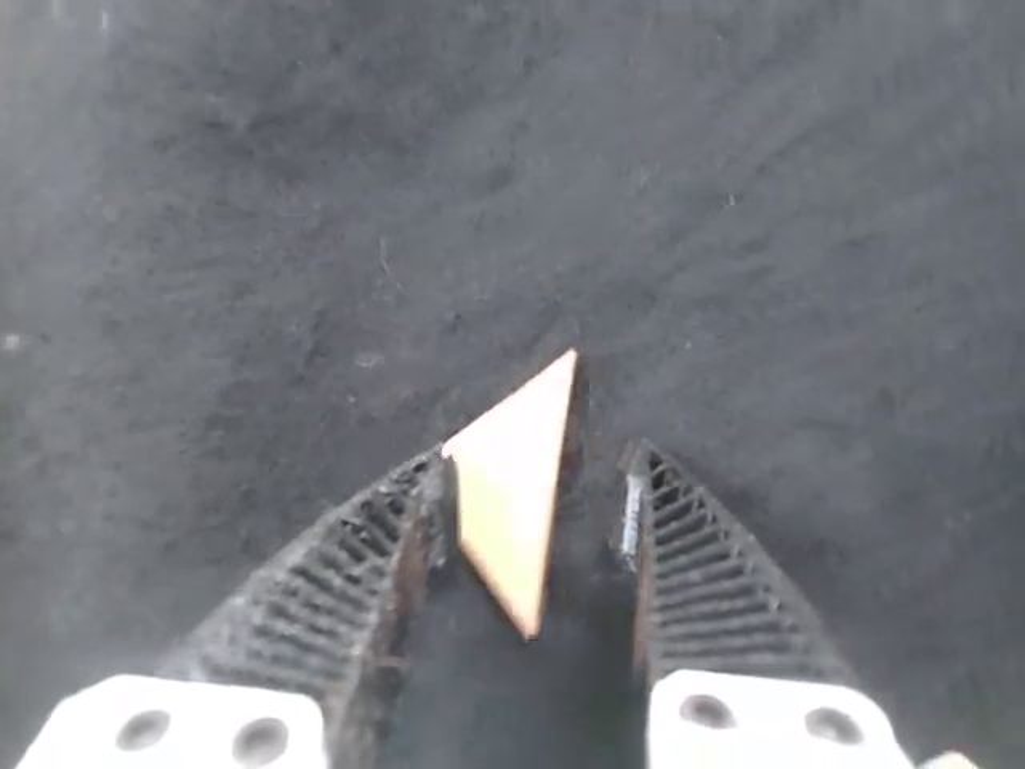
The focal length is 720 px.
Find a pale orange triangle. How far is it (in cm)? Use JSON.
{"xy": [514, 489], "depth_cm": 11.9}
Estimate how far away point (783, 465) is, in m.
0.126
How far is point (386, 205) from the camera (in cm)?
12.7
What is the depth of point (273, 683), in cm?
8.0
